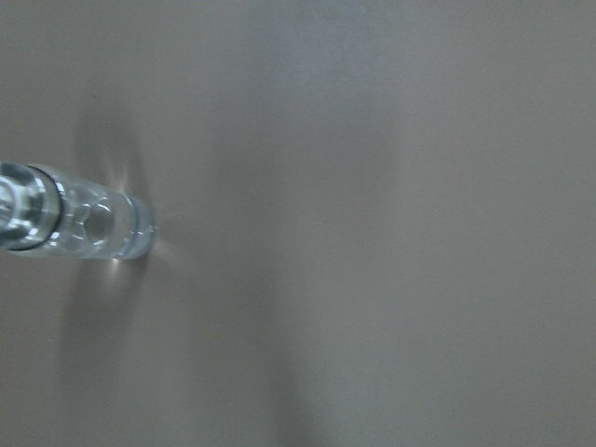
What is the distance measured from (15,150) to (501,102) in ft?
1.563

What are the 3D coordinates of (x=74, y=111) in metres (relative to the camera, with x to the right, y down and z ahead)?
(-0.221, -0.109, 0.424)

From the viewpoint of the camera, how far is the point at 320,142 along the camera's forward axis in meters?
0.416

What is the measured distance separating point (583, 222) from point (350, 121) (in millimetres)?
240

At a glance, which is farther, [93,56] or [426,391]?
[93,56]

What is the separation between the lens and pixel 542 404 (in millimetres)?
397

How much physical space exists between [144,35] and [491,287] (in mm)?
415

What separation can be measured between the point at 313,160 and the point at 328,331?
16.3cm

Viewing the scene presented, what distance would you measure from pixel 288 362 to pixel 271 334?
30mm

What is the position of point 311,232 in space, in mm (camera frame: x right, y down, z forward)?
(12, 10, 411)

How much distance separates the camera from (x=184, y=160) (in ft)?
1.371

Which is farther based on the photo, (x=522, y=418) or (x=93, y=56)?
(x=93, y=56)

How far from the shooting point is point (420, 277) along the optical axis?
406 millimetres

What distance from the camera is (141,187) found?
417 millimetres

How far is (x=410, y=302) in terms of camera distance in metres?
0.405

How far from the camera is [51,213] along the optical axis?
0.260 metres

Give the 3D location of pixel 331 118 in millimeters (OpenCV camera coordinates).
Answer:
(32, -100, 417)

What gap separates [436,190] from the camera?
411 mm

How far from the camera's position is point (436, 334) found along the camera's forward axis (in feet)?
1.322

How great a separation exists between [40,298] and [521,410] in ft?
1.530
